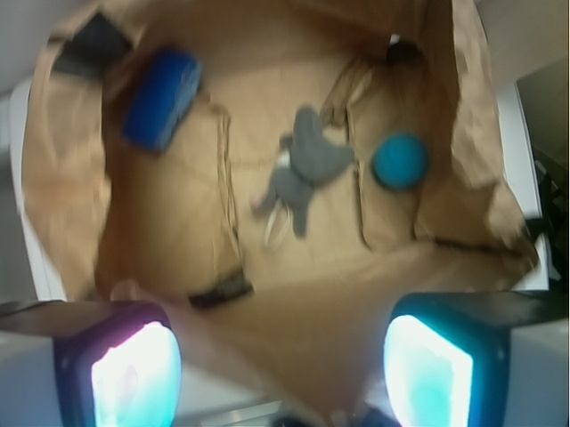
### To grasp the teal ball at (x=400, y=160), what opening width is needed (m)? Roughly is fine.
The teal ball at (x=400, y=160): about 0.04 metres.

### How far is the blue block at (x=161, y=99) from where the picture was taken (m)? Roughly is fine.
Approximately 0.20 metres.

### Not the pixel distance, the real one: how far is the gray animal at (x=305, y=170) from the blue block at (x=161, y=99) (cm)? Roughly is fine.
Approximately 11 centimetres.

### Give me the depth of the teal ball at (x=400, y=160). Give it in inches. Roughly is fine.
Its depth is about 8 inches.

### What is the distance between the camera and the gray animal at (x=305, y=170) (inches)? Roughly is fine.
I'd estimate 8 inches.

